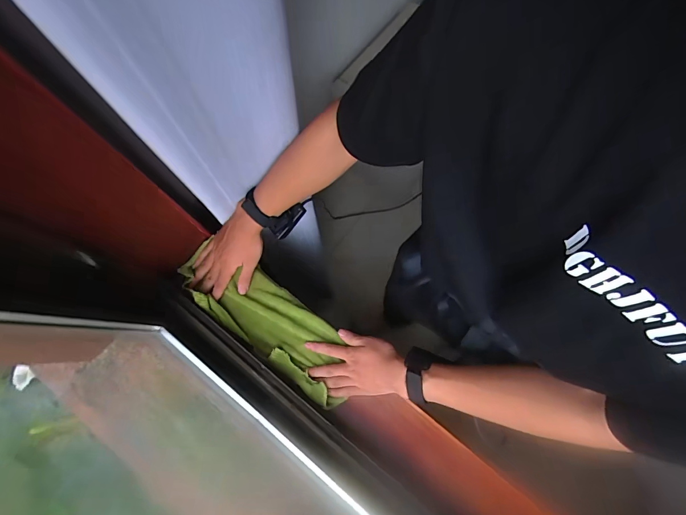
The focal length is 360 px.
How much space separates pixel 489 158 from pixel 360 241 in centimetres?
120.5

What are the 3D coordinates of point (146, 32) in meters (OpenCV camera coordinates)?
(-0.139, -0.160, 0.255)

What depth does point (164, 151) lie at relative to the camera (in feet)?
1.260

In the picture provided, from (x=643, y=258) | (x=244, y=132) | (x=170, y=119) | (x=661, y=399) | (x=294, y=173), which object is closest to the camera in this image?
(x=643, y=258)

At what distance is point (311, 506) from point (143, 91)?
2.039ft

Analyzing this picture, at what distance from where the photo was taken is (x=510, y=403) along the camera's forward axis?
42.4 centimetres

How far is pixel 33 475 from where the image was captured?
1.122 m

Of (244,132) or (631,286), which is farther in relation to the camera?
(244,132)

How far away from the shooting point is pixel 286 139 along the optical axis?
1.650 feet

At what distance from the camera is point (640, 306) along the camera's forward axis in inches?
9.20

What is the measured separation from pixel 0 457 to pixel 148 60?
1.424m

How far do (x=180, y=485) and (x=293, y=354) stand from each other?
10.67 inches

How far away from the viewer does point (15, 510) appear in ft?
3.611

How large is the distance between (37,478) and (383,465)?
121.5 cm

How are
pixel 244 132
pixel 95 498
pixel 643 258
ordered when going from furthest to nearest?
pixel 95 498
pixel 244 132
pixel 643 258

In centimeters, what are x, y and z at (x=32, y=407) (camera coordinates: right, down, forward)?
(-87.7, 42.4, 101.4)

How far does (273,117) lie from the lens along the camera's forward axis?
44.0cm

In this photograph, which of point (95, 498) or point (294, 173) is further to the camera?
point (95, 498)

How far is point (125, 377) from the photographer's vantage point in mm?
618

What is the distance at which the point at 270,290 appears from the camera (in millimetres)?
630

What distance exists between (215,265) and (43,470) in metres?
1.113

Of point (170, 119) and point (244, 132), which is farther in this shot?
point (244, 132)

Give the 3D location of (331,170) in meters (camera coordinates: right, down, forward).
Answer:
(-0.015, -0.118, 0.487)
